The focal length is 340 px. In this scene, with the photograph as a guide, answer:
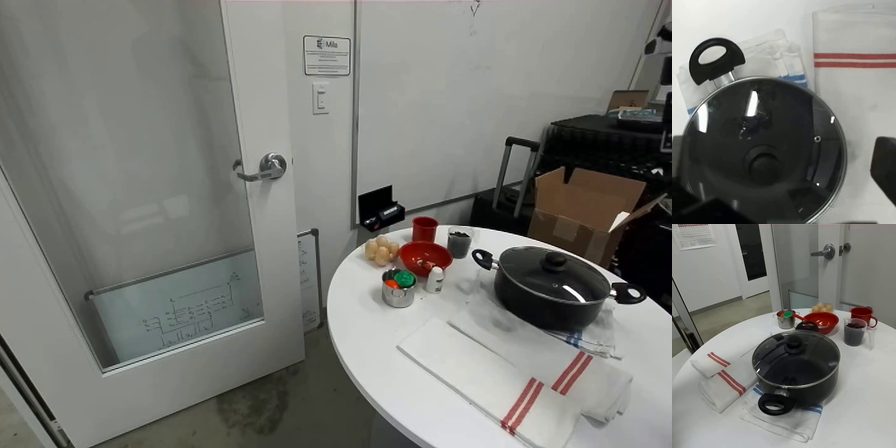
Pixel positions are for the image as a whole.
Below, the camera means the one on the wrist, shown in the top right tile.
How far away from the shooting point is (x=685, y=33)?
1.912 ft

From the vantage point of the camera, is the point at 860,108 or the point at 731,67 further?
the point at 860,108

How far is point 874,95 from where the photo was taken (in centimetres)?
63.2

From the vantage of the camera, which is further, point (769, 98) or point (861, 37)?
point (861, 37)

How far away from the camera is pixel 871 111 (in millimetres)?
637

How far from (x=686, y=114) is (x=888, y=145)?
19.63 inches

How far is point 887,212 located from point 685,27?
501mm

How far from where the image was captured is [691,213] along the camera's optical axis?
0.090 meters

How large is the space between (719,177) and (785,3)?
32.0 cm

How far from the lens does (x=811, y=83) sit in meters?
0.614

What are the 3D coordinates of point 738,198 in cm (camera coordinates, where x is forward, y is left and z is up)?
(57.4, 7.7, -14.8)

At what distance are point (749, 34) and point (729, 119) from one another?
0.158 m

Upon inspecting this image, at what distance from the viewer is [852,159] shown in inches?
25.52

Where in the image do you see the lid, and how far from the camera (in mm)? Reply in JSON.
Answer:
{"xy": [723, 142], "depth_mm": 559}

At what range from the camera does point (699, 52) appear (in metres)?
0.490

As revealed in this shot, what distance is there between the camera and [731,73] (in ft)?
1.710

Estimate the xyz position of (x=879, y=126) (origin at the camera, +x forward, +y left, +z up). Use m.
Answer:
(0.643, -0.163, -0.025)

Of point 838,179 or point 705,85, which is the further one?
point 705,85
